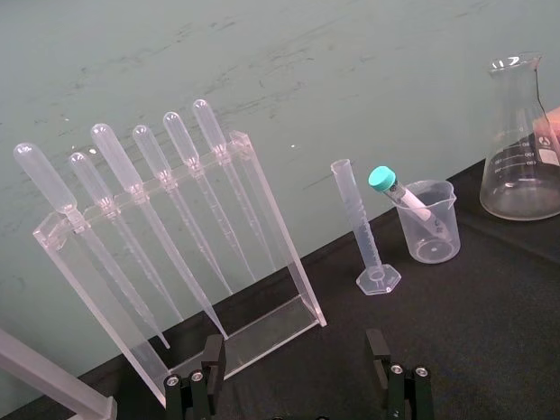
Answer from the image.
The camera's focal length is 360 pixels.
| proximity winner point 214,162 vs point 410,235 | Point 214,162. |
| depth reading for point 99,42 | 49.9 centimetres. |
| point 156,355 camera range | 31.6 centimetres. |
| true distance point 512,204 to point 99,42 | 54.9 centimetres. |
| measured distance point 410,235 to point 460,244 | 4.4 centimetres. |
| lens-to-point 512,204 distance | 32.3 centimetres. |
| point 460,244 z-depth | 32.1 centimetres. |
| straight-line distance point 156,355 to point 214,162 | 18.0 centimetres. |
